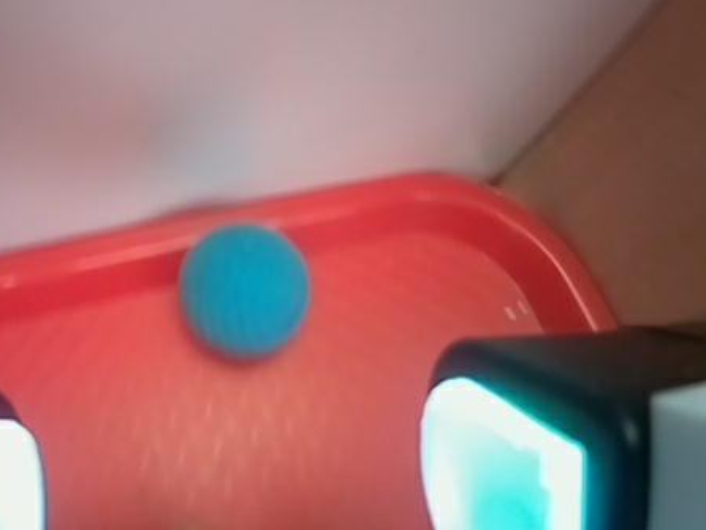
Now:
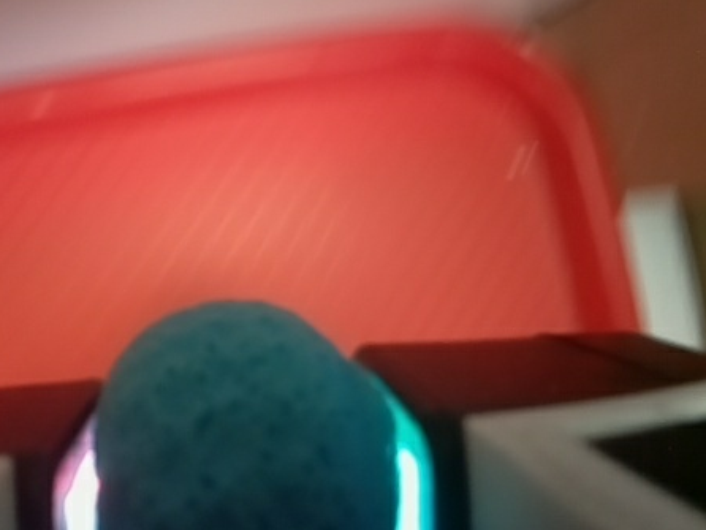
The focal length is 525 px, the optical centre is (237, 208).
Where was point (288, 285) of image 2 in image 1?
[287, 488]
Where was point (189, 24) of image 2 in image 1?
[144, 192]
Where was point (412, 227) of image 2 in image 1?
[420, 394]
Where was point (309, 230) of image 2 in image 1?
[302, 413]
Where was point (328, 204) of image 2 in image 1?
[320, 380]
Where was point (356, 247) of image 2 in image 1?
[362, 428]
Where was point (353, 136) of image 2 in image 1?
[335, 298]
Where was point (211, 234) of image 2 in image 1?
[185, 433]
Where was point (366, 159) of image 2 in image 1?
[354, 321]
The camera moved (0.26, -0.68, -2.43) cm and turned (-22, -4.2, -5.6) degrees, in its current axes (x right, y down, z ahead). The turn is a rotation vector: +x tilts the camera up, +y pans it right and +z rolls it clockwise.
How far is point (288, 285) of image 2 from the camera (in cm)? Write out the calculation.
In image 1: (287, 488)
Lens distortion: small
With the camera's turn undone = (287, 488) rotated by (22, 4.2, 5.6) degrees = (303, 270)
Disparity in x = 303 - 288 = 15 px
Pixels from centre = 303 - 237 = 66 px
Depth = (focal length * move right - pixels from centre * move ahead) / disparity = (525 * 0.26 - 66 * (-2.43)) / 15 = (136.5 - (-160.38)) / 15 = 296.88 / 15 = 19.8 cm
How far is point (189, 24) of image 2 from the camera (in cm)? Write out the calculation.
In image 1: (144, 192)
Lens distortion: small
With the camera's turn undone = (144, 192) rotated by (22, 4.2, 5.6) degrees = (189, -30)
Disparity in y = -30 - 24 = -54 px
Pixels from centre = -30 - 208 = -238 px
Depth = (focal length * move down - pixels from centre * move ahead) / disparity = (525 * (-0.68) - (-238) * (-2.43)) / (-54) = (-357 - 578.34) / (-54) = -935.34 / (-54) = 17.3 cm
